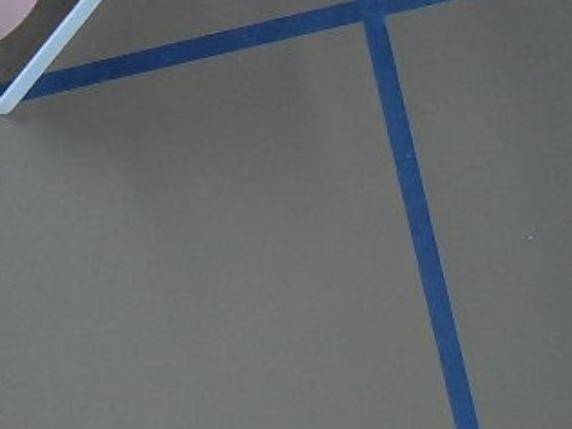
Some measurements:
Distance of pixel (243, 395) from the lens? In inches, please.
about 14.5 in

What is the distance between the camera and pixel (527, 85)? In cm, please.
about 37.8 cm

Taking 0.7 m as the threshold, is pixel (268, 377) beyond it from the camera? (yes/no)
no

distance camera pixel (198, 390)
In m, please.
about 0.370 m

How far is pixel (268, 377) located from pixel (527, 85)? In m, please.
about 0.172 m

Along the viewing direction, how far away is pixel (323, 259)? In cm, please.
about 37.4 cm

